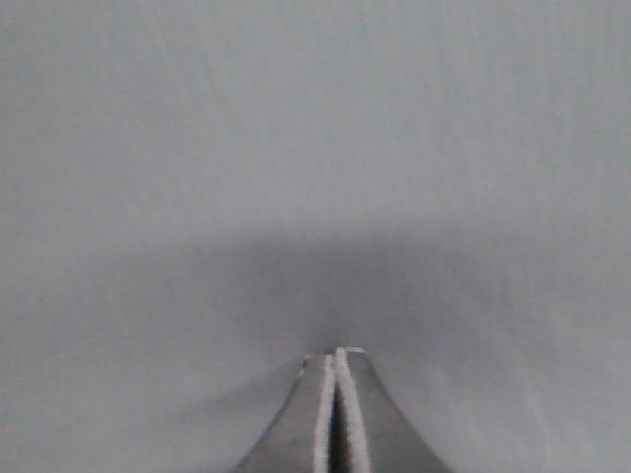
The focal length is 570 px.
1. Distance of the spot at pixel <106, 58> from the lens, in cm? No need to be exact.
11
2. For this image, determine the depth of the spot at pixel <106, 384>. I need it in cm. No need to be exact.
13
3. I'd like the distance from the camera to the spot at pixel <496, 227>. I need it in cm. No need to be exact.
12
